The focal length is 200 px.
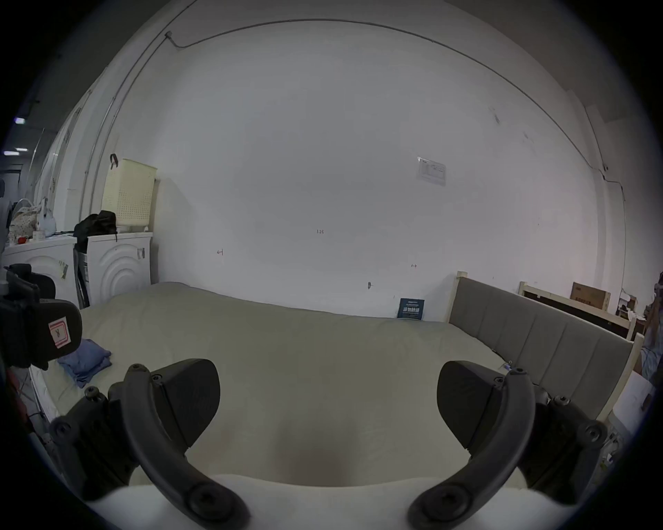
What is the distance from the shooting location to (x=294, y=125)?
3.389ft

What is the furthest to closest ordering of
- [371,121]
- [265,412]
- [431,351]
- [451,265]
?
[451,265], [371,121], [431,351], [265,412]

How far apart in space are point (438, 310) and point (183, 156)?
85.01 inches

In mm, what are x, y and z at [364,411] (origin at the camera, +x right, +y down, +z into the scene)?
(84, 373, 406)

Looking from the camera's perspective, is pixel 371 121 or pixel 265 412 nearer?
pixel 265 412

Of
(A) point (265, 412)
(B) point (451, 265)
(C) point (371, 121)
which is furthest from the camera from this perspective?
(B) point (451, 265)

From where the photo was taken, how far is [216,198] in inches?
42.83

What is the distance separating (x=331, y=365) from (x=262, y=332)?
1.096 feet

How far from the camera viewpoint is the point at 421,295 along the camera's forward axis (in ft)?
3.894

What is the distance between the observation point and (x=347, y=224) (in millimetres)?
1126

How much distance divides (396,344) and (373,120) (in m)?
1.314

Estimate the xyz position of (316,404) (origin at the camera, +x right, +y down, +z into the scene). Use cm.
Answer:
(-3.8, 35.5, 41.9)

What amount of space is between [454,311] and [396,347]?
1.912ft

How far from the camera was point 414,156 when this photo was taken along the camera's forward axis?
1074 mm

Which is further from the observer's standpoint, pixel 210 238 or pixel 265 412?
pixel 210 238

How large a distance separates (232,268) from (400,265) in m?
1.052

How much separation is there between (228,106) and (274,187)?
2.650 ft

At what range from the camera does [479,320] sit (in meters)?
0.807

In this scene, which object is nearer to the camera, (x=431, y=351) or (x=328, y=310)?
(x=431, y=351)

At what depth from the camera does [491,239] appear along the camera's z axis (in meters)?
1.147

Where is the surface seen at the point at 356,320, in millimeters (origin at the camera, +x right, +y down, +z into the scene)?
(137, 302, 1044)

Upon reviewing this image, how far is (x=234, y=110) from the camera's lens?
0.998 meters

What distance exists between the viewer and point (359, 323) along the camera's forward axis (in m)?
1.006
